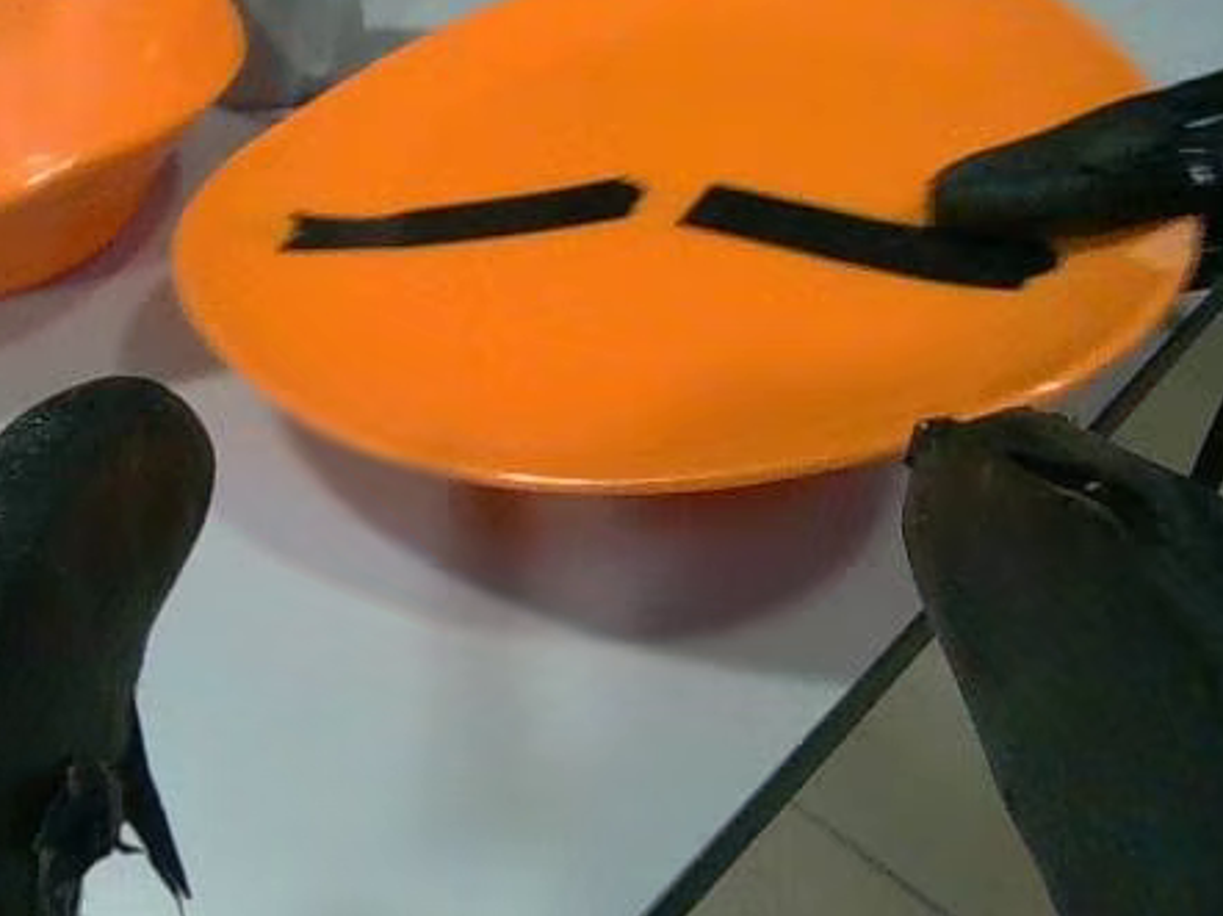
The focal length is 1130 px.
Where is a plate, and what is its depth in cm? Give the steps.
Pixel: (427, 358)
Endpoints: (247, 376), (1135, 75)
Apparent size = √((1135 - 247)² + (376 - 75)²) = 938 px
Physical size ≈ 20.4 cm
Depth = focal length × physical size / apparent size = 1130 × 20.4 / 938 = 24.6 cm
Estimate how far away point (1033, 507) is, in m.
0.082
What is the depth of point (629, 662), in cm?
21.1
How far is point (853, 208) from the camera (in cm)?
25.7
